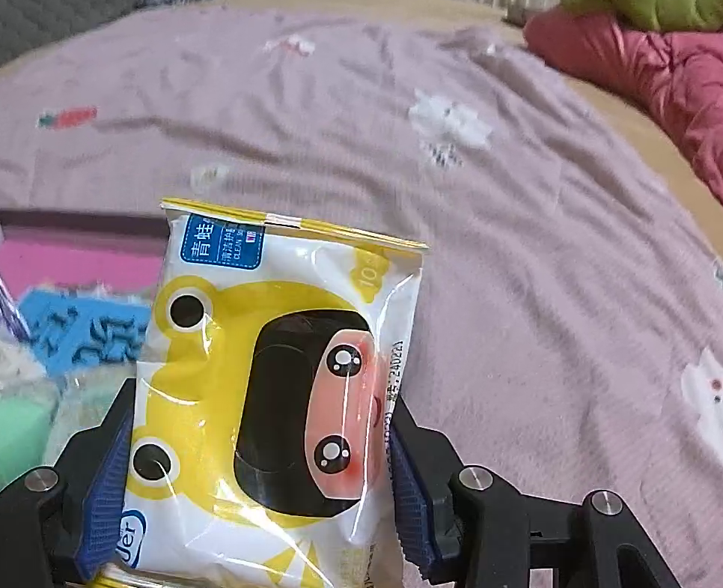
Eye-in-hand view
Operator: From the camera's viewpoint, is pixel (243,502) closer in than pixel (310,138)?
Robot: yes
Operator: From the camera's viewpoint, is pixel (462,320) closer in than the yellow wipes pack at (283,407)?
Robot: no
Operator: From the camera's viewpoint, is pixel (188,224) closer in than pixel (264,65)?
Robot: yes
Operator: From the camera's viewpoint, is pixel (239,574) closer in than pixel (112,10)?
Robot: yes
